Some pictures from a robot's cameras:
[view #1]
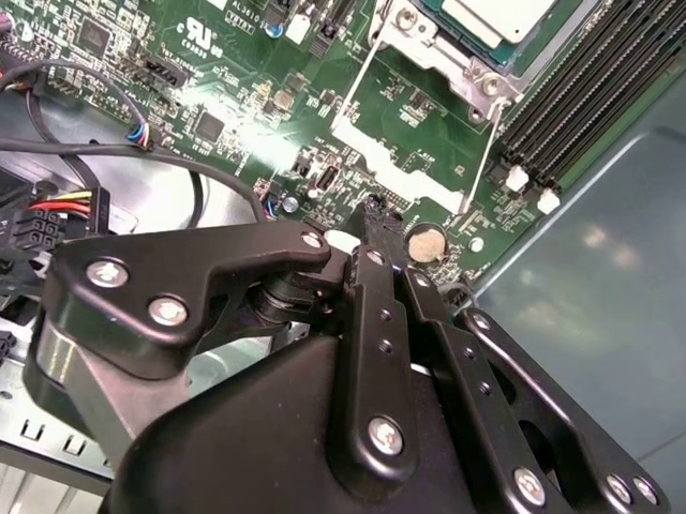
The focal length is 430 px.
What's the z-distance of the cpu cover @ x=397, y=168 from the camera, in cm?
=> 20.7 centimetres
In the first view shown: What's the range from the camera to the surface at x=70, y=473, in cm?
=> 20.4 centimetres
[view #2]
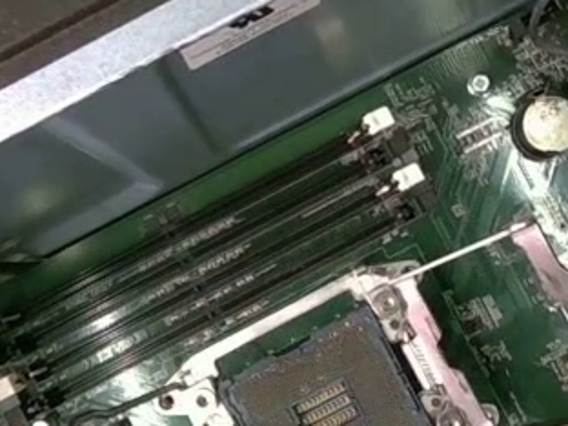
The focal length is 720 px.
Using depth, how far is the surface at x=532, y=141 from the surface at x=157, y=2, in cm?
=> 17.6 centimetres
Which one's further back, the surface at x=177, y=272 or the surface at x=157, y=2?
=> The surface at x=177, y=272
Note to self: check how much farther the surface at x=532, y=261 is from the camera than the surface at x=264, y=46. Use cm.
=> 8.8 centimetres
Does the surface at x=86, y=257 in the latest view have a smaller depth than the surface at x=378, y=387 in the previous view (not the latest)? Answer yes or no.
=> No
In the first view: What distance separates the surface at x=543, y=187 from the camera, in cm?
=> 19.8 centimetres
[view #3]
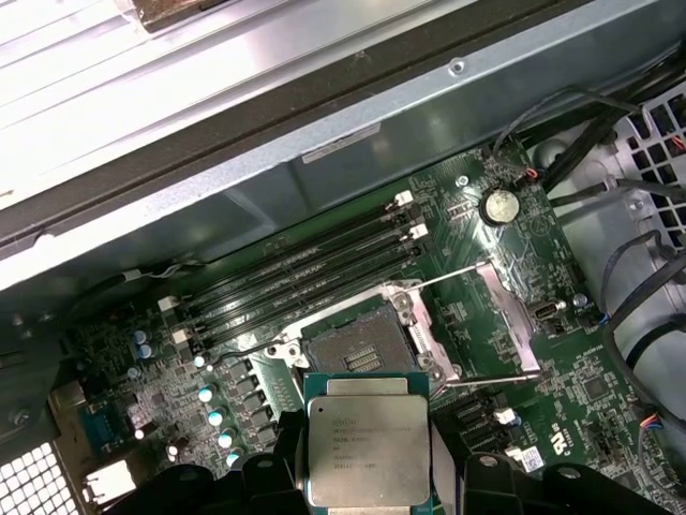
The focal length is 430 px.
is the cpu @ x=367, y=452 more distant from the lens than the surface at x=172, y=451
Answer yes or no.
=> No
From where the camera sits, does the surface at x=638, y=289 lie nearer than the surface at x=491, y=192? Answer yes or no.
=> Yes
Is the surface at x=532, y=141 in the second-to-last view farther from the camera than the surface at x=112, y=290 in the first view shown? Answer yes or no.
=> Yes
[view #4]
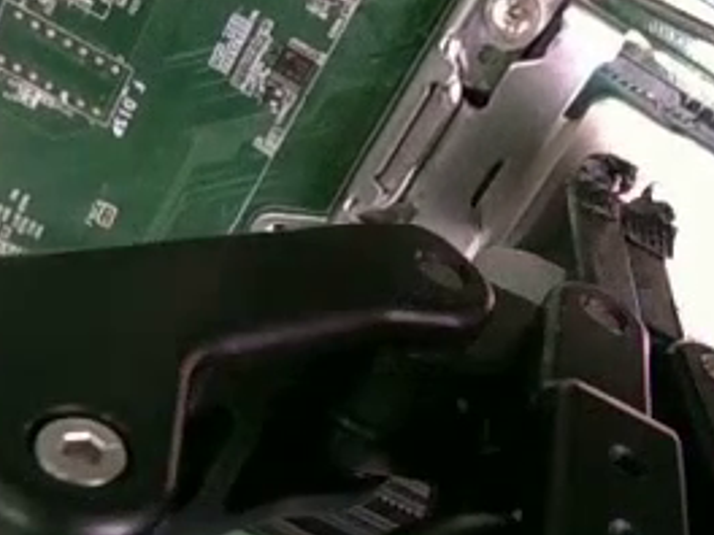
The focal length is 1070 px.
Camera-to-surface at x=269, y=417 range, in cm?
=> 10.1 centimetres
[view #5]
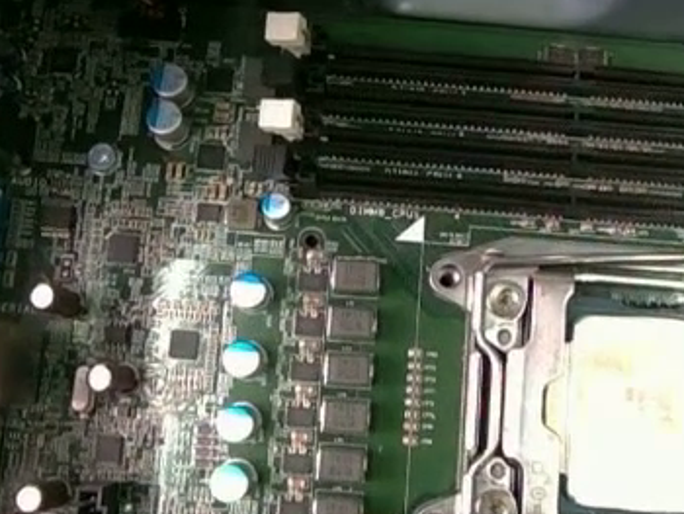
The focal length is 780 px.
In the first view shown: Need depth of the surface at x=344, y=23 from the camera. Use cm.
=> 17.5 centimetres
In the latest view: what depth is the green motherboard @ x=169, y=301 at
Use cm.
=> 17.9 centimetres
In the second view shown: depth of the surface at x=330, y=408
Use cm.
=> 24.1 centimetres
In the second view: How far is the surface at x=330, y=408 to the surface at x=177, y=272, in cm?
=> 7.0 centimetres
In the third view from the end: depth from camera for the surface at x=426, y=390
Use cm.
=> 15.3 centimetres
